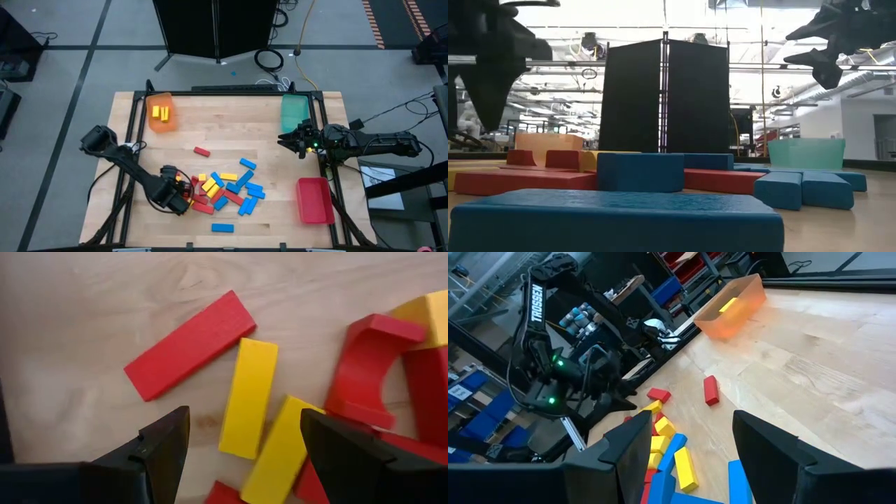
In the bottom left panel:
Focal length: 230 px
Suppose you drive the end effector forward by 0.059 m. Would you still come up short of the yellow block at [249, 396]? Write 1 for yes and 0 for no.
0
